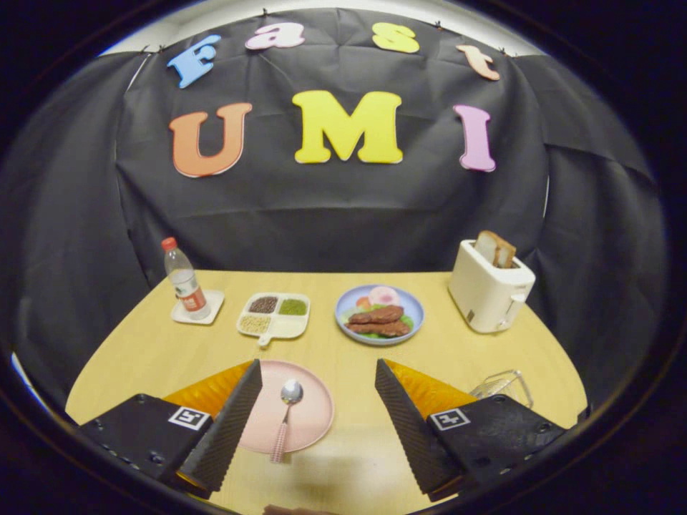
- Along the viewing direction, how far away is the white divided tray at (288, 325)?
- Approximately 18.3in
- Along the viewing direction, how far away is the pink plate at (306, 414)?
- Approximately 10.6in
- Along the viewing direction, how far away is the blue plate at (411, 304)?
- Approximately 21.1in
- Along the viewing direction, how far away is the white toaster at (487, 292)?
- Approximately 16.1in
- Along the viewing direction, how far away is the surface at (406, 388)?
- Approximately 4.0in
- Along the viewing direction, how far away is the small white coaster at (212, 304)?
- Approximately 20.1in
